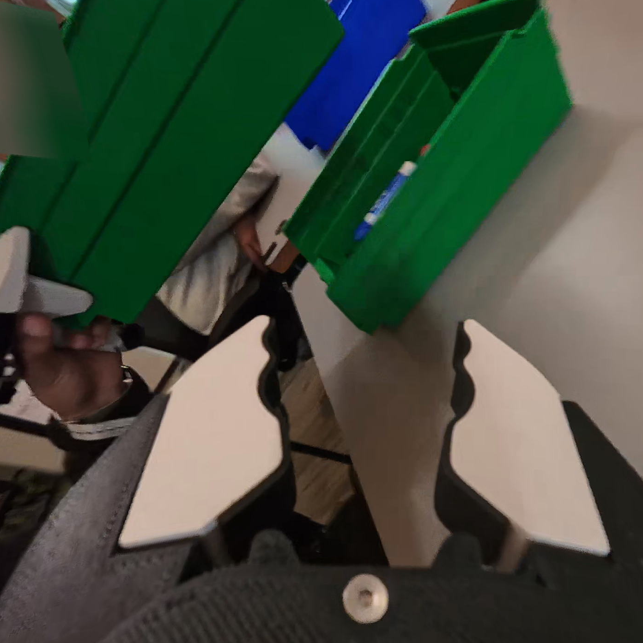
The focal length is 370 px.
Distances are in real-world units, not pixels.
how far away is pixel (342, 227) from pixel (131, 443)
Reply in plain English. Pixel (131, 443) and pixel (342, 227) are 466 mm apart.
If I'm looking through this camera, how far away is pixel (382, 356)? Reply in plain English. Looking through the camera, pixel (382, 356) is about 392 mm away.
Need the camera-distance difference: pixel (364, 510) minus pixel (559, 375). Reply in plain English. Along the optical axis, pixel (364, 510) is offset behind pixel (559, 375) by 185 mm.
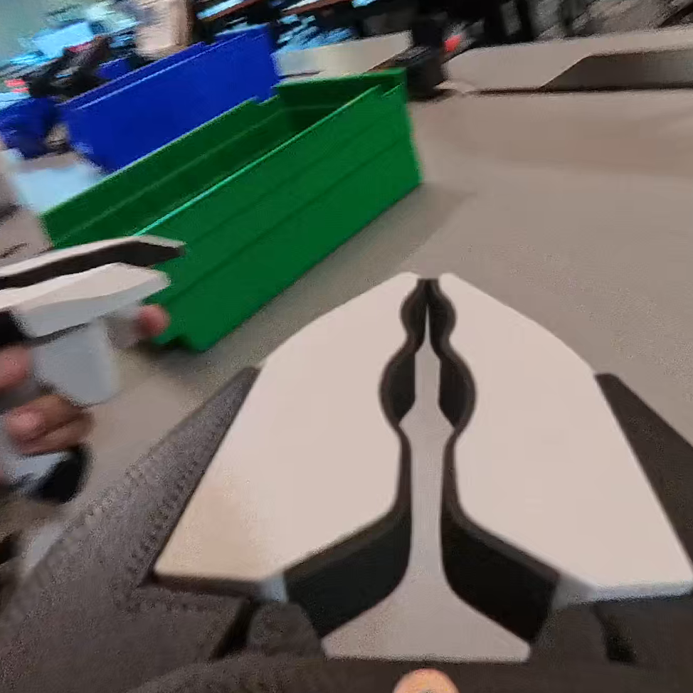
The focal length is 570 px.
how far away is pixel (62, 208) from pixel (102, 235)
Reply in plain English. Pixel (102, 235) and pixel (62, 208) are 38 mm apart.
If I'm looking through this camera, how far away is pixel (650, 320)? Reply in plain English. Looking through the camera, pixel (650, 320) is about 284 mm away.
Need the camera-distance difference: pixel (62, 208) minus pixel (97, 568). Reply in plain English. Along the optical axis, pixel (62, 208) is offset behind pixel (97, 568) by 476 mm.
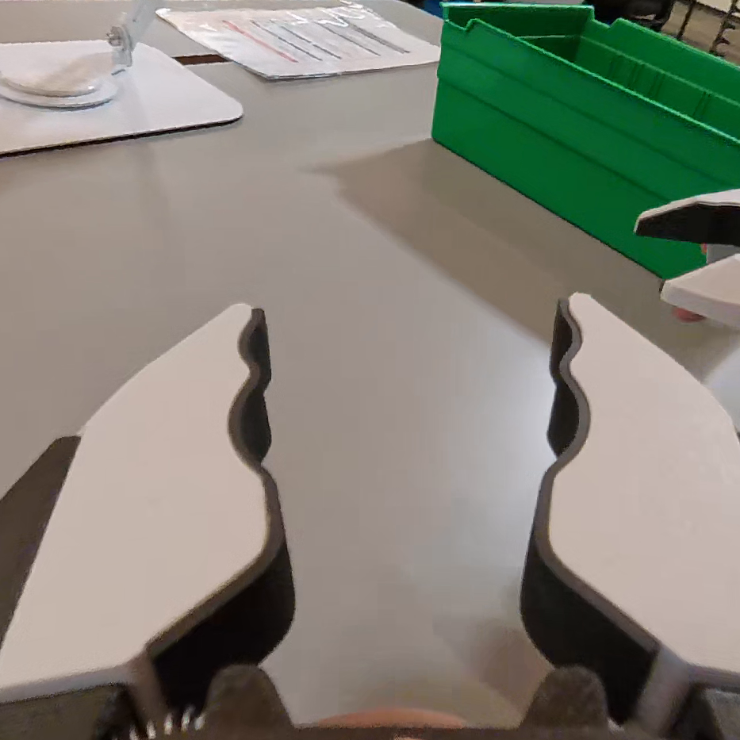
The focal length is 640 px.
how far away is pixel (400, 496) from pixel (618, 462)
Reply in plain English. Pixel (618, 462) and pixel (400, 496) are 174 mm apart.
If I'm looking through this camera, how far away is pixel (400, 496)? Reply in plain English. Looking through the camera, pixel (400, 496) is about 252 mm away.
